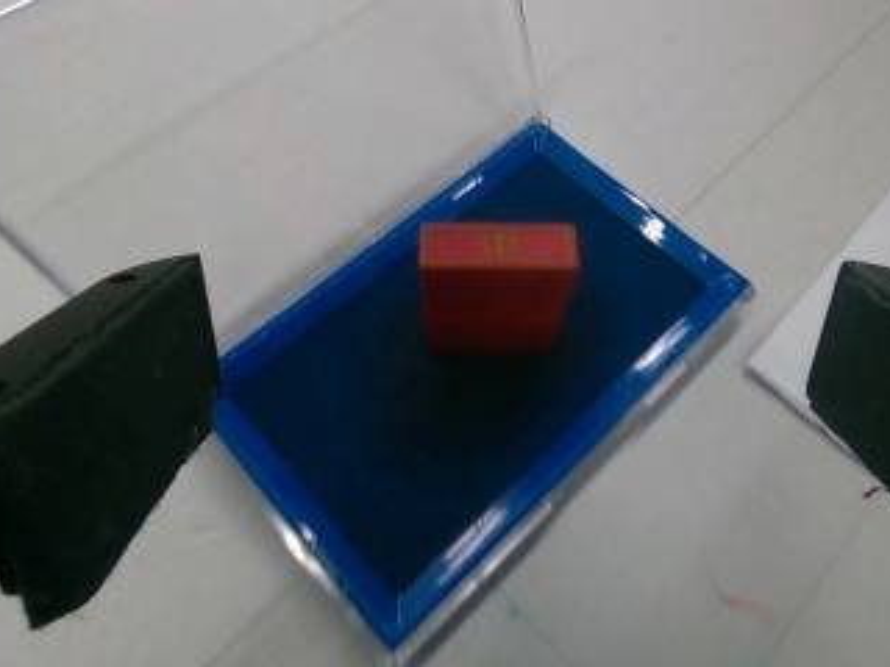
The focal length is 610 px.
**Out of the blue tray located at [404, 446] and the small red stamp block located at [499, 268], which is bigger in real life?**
blue tray

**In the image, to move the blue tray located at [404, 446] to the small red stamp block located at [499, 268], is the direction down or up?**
up

